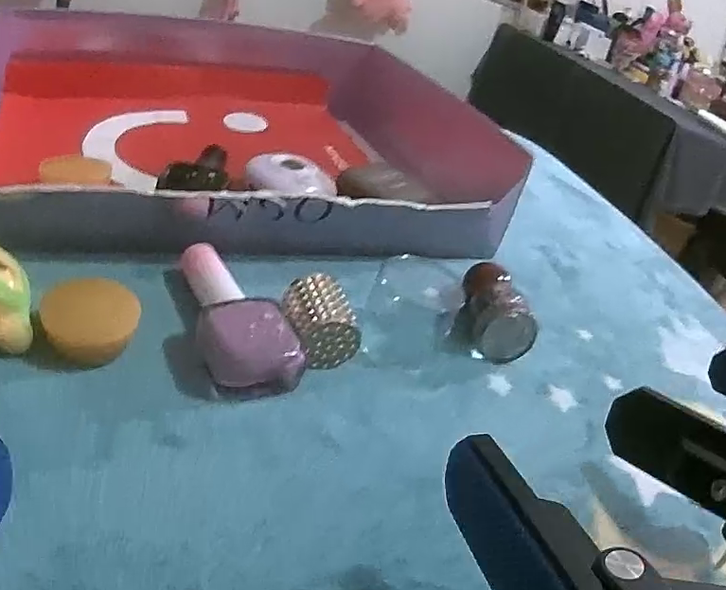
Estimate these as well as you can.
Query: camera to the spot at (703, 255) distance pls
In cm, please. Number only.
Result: 198
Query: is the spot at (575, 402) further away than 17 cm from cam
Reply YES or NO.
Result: YES.
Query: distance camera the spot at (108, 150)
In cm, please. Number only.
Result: 33
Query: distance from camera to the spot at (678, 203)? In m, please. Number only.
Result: 1.21
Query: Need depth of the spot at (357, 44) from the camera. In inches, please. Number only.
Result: 18
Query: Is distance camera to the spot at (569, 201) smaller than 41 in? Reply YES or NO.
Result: YES.
